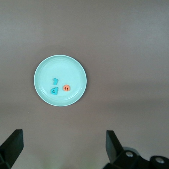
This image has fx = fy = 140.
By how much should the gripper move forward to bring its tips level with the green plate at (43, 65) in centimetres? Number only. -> 38.0
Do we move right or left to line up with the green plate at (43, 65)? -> left
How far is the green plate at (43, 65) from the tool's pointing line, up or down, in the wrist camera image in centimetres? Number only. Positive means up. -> +7.8
